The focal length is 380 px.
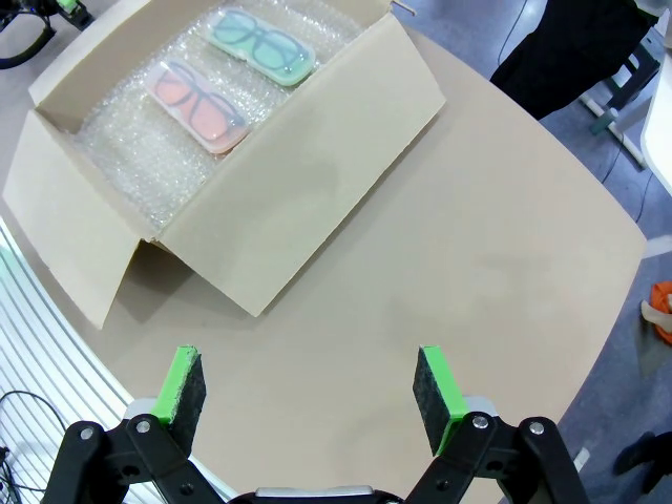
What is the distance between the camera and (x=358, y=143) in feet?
1.226

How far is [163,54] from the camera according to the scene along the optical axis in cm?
42.2

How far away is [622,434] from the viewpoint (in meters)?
1.237

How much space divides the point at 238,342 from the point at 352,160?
222 mm

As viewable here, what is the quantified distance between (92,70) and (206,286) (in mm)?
307

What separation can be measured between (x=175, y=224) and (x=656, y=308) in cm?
195.8

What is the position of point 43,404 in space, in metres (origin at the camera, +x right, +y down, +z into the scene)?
(-0.511, 0.253, 0.485)

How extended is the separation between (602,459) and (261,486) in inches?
65.05

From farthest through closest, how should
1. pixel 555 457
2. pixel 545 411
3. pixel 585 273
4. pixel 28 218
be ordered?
pixel 585 273, pixel 545 411, pixel 28 218, pixel 555 457

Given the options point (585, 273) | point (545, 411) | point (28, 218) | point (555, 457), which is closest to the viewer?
point (555, 457)

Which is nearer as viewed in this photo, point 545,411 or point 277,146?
point 277,146

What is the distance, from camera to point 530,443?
85 millimetres

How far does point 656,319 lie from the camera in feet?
4.153

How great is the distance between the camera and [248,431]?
368 millimetres

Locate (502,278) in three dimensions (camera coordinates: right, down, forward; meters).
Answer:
(0.192, 0.022, 0.410)

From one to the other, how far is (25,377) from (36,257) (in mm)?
193

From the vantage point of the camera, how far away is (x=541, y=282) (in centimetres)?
41.2

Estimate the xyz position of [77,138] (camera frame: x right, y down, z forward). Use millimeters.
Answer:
(-335, -157, 393)

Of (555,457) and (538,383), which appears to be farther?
(538,383)

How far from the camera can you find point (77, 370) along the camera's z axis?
1.427 feet

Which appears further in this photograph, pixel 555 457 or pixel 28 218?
pixel 28 218

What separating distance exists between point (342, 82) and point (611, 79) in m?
2.032

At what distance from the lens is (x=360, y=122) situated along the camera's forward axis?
14.49 inches
